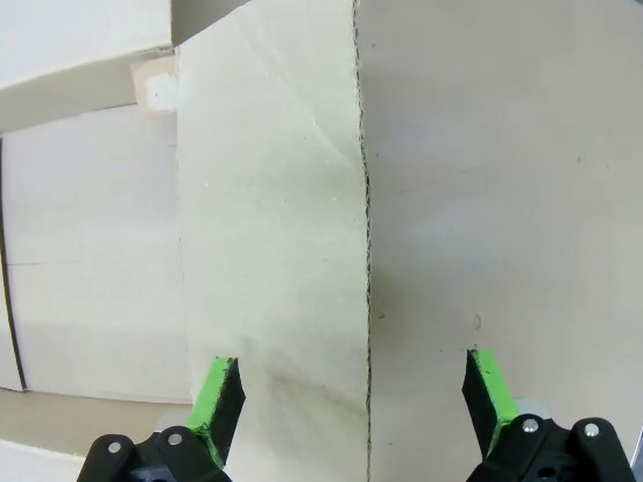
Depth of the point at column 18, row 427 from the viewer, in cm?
around 25.1 cm
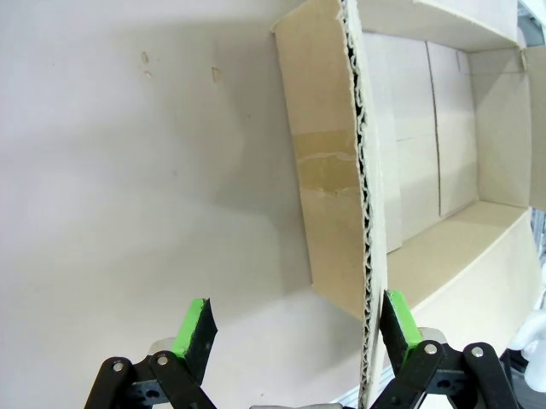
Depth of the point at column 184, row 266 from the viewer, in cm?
around 24.3 cm
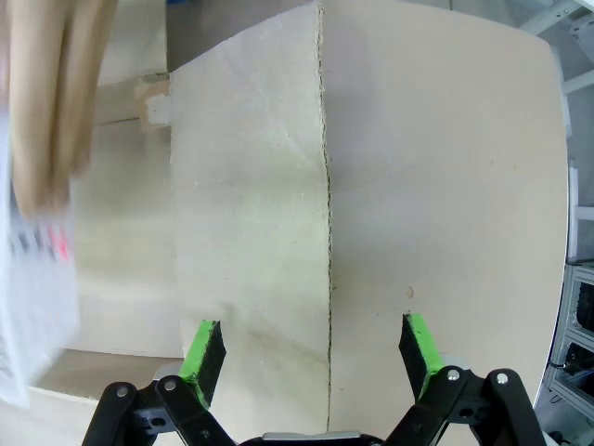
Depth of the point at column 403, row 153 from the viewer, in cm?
around 30.5 cm
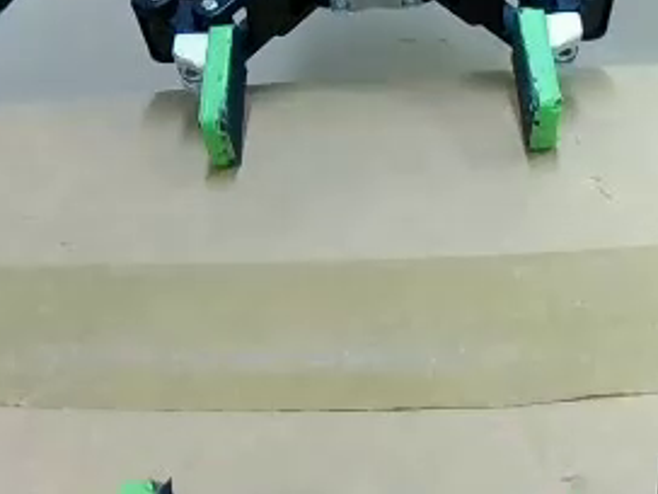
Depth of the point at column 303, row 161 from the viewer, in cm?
around 25.6 cm
